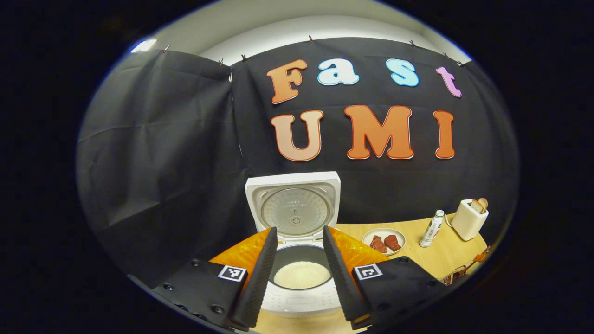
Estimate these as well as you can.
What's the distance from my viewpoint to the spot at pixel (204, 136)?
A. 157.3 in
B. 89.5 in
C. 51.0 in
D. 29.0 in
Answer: D.
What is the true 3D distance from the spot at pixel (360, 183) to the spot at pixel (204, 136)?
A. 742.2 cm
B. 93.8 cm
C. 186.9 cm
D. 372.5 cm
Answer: B.
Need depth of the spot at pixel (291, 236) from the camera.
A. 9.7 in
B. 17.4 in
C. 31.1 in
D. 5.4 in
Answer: B.
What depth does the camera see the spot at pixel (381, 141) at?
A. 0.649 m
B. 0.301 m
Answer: A.
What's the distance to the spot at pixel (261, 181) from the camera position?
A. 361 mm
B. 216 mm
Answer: A.
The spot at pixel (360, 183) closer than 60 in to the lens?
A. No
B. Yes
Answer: B.
